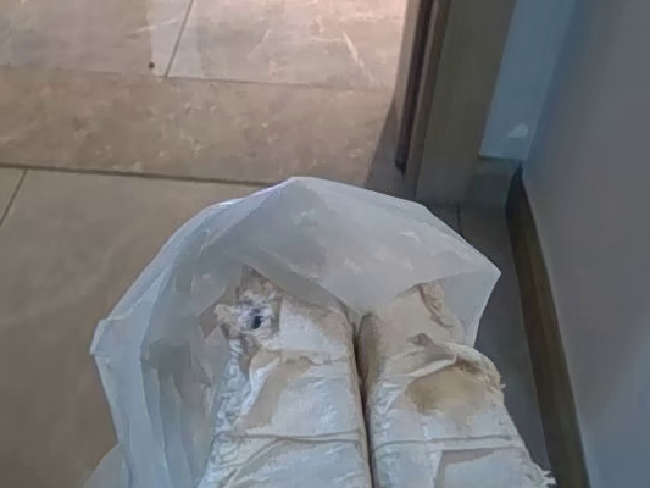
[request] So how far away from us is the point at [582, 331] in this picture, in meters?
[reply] Roughly 0.830 m from the viewpoint.
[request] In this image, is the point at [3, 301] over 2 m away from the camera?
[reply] no
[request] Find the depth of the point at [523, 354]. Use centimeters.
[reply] Its depth is about 95.3 cm.
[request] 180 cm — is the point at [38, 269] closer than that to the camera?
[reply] yes
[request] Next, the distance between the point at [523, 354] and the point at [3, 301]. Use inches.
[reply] The distance is about 25.2 in.
